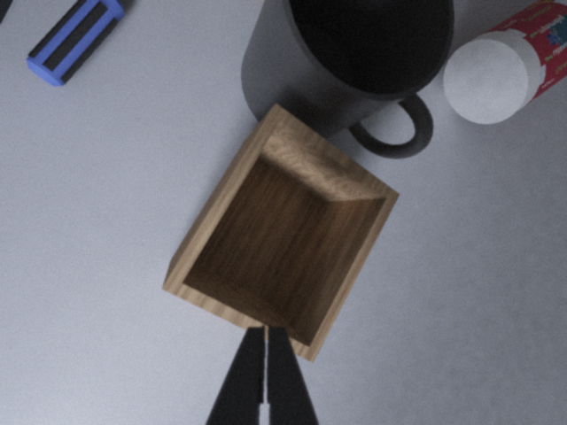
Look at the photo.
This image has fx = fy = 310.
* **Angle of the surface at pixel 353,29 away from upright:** 0°
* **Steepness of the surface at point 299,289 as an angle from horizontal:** 90°
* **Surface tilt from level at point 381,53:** 90°
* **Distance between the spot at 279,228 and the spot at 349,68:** 13.6 centimetres
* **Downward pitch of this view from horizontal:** 73°
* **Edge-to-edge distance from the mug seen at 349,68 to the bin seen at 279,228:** 1.6 centimetres
